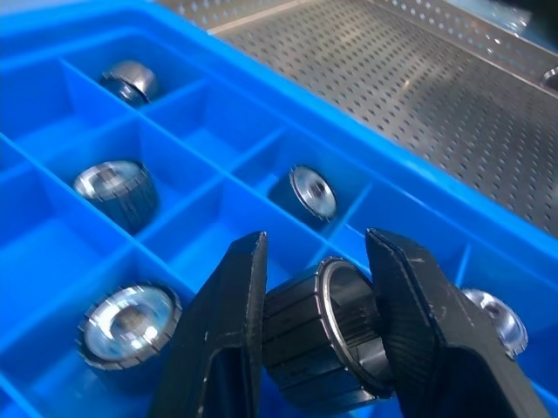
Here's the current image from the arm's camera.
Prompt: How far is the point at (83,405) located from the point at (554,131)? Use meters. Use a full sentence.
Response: The real-world distance between the point at (83,405) and the point at (554,131) is approximately 0.474m.

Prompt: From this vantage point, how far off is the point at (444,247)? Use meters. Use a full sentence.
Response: In this image, the depth of the point at (444,247) is roughly 0.175m.

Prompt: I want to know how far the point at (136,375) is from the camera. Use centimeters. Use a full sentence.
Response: The point at (136,375) lies at roughly 11.2cm from the camera.

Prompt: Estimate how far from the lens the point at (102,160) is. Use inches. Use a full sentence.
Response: Measured from the camera, the point at (102,160) is 6.5in away.

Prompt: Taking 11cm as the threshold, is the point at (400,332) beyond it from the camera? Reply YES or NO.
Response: NO.

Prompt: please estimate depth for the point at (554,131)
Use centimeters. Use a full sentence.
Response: The camera sees the point at (554,131) at a depth of 37.0cm.

